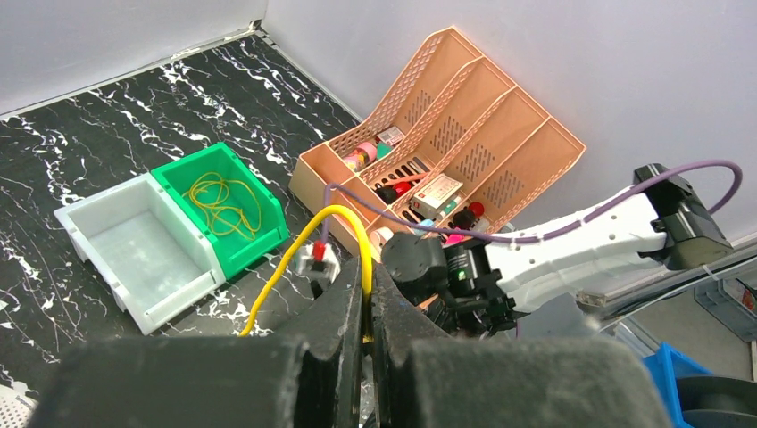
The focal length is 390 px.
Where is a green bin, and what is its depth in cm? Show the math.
Position in the image: (237, 250)
Edge pixels: (191, 154), (263, 254)
Apparent span = √((263 − 191)² + (254 − 154)²) = 123 px
True span ≈ 18.4 cm
Depth = focal length × true span ÷ apparent span = 390 × 18.4 ÷ 123 = 58.3 cm
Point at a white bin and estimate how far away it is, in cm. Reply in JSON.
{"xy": [132, 232], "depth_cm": 55.7}
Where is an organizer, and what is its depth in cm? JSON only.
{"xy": [485, 137], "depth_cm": 75.9}
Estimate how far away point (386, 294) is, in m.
0.102
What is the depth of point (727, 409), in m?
0.646
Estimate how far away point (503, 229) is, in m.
0.879
